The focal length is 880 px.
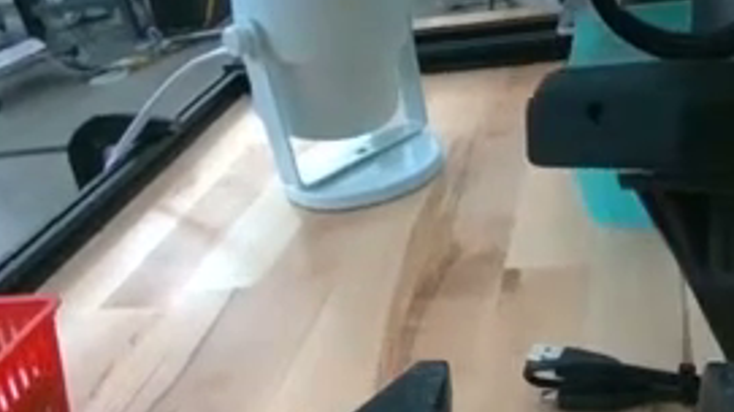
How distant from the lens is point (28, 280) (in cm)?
66.9

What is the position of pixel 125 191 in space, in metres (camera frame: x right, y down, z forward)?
(-0.202, -0.011, 0.793)

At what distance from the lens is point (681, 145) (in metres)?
0.271

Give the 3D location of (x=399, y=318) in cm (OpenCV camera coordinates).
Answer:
(2.1, 6.8, 53.2)

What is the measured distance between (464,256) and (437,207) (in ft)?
0.282

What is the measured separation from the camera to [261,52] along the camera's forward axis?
634 millimetres

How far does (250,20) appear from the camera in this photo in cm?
62.4

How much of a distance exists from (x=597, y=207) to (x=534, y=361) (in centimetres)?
18.3

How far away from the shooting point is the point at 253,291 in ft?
1.987

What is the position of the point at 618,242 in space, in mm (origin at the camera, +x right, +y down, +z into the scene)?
(166, 24, 560)

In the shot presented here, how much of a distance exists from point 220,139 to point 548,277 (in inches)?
18.27

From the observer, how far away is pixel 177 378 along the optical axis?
52.6 cm

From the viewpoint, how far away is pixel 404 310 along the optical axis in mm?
540

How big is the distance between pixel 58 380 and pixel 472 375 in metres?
0.220

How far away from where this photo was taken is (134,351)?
566 millimetres

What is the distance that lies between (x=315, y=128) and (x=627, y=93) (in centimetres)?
39.5

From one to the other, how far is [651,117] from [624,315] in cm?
23.2

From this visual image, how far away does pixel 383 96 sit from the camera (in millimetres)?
657
